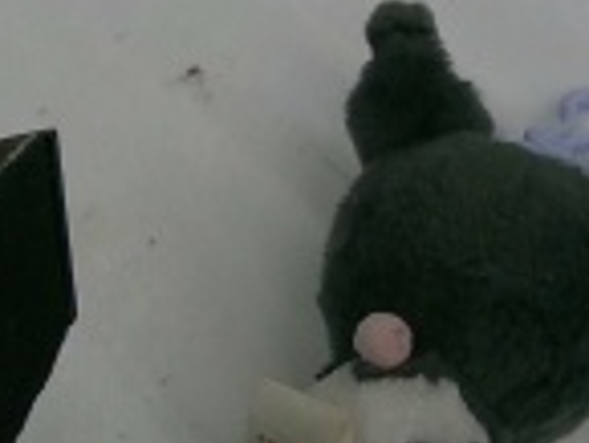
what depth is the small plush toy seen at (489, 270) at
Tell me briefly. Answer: Looking through the camera, the small plush toy seen at (489, 270) is about 6.1 inches away.
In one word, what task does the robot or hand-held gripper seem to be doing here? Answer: Grasping
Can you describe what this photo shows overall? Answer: A dark, fuzzy object that looks like a plush toy fills much of the right side, with a round pink spot and some white fluff near its bottom. A black angular shape is at the left edge, probably part of the gripper. There is a pale beige piece at the bottom and something light purple at the right edge.
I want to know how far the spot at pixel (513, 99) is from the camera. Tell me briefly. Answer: The camera sees the spot at pixel (513, 99) at a depth of 9.1 inches.
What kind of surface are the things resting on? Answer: They are on a plain, whitish surface with a few small dark specks.
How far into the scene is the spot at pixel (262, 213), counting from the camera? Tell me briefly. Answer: Seen from the camera, the spot at pixel (262, 213) lies at a depth of 8.8 inches.
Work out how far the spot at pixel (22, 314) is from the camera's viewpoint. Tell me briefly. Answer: From the viewpoint of this photo, the spot at pixel (22, 314) is 3.6 inches away.
